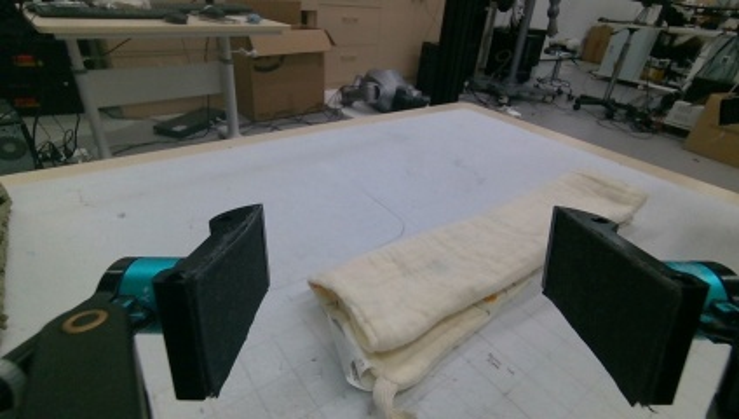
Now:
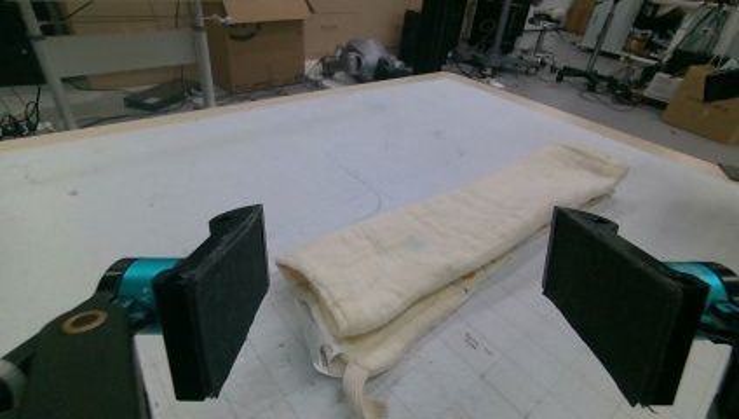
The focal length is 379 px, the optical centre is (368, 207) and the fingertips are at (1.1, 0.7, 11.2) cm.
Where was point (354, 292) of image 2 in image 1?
[383, 310]
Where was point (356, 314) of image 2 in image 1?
[385, 331]
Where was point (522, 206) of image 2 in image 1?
[540, 233]
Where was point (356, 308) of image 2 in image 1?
[385, 325]
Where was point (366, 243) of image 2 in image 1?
[393, 265]
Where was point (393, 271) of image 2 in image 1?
[418, 292]
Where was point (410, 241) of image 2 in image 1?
[434, 264]
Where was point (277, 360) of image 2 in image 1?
[311, 373]
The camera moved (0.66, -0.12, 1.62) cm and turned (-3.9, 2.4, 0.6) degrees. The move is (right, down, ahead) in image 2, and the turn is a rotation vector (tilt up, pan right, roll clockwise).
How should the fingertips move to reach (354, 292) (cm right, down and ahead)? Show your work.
Same point in image 1: (383, 310)
Lens distortion: small
With the camera's turn undone = (383, 310) rotated by (3.9, -2.4, -0.6) degrees = (368, 283)
Disparity in x = 368 - 354 = 14 px
Pixels from centre = 368 - 368 = 0 px
Depth = (focal length * move right - pixels from centre * move ahead) / disparity = (379 * 0.66 - 0 * 1.62) / 14 = (250.14 - 0) / 14 = 250.14 / 14 = 17.9 cm
Right of the camera = (x - centre x) * depth / focal length = (354 - 368) * 17.9 / 379 = -0.7 cm
Down from the camera = (y - centre y) * depth / focal length = (292 - 207) * 17.9 / 379 = 4.0 cm
From the fingertips = (right, down, depth) - fingertips = (-0.7, 4.0, 17.9) - (1.1, 0.7, 11.2) = (-1.8, 3.3, 6.7) cm
Between the fingers? no
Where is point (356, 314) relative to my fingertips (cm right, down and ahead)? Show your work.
Same point in image 1: (385, 331)
Lens distortion: small
With the camera's turn undone = (385, 331) rotated by (3.9, -2.4, -0.6) degrees = (370, 303)
Disparity in x = 370 - 356 = 14 px
Pixels from centre = 370 - 368 = 2 px
Depth = (focal length * move right - pixels from centre * move ahead) / disparity = (379 * 0.66 - 2 * 1.62) / 14 = (250.14 - 3.24) / 14 = 246.9 / 14 = 17.6 cm
Right of the camera = (x - centre x) * depth / focal length = (356 - 368) * 17.6 / 379 = -0.6 cm
Down from the camera = (y - centre y) * depth / focal length = (314 - 207) * 17.6 / 379 = 5.0 cm
From the fingertips = (right, down, depth) - fingertips = (-0.6, 5.0, 17.6) - (1.1, 0.7, 11.2) = (-1.7, 4.3, 6.4) cm
Between the fingers? no
